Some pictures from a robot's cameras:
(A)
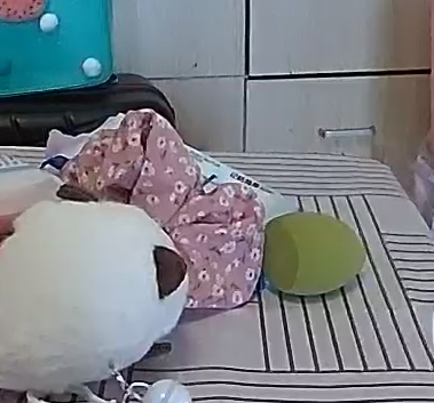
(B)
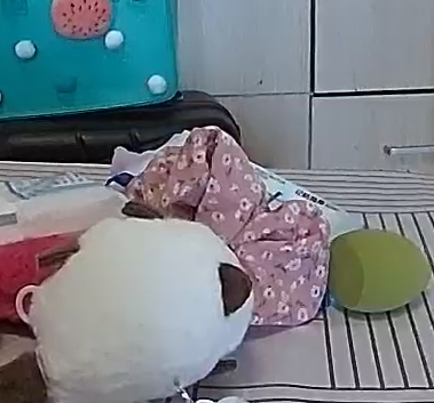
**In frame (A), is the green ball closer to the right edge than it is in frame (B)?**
no

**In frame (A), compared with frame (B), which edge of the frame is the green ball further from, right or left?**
right

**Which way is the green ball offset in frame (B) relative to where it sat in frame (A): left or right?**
right

